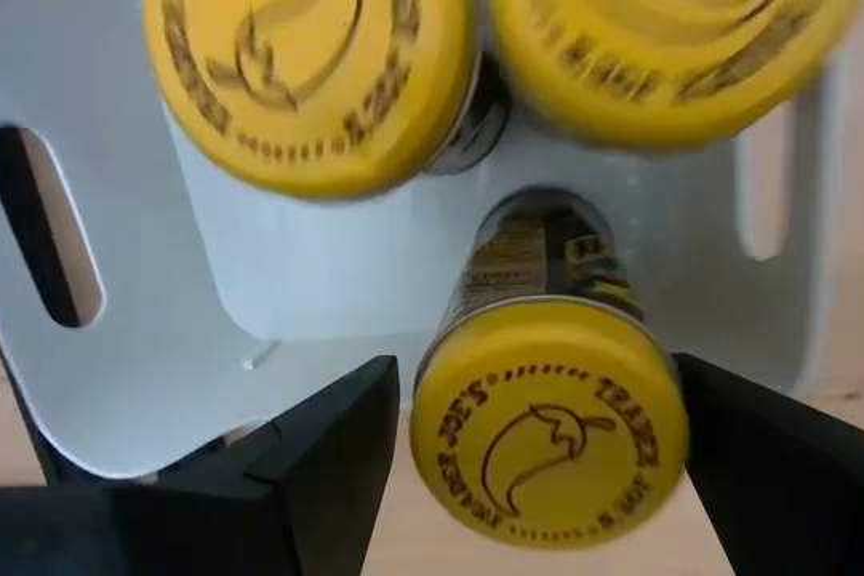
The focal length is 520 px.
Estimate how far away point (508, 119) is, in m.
0.18
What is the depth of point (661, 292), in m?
0.19
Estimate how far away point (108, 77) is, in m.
0.16
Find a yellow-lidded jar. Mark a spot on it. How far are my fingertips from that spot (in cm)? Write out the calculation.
Where the fingertips would meet: pixel (525, 383), depth ~ 11.0 cm
Yellow-lidded jar: pixel (650, 72), depth ~ 6.8 cm
Forward = object depth - fingertip depth = 6.8 - 11.0 = -4.2 cm
Right of the fingertips ~ 1.3 cm
Down from the fingertips ~ -4.8 cm
Total distance = sqrt(forward**2 + right**2 + down**2) = sqrt((-4.2)**2 + 1.3**2 + (-4.8)**2) = 6.5 cm
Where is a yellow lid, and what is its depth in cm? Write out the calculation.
Pixel: (316, 87)
Edge pixels: (165, 100), (464, 100)
Size in pixels = 464 - 165 = 299 px
Actual size ~ 4.3 cm
Distance = focal length * actual size / size in pixels = 520 * 4.3 / 299 = 7.5 cm
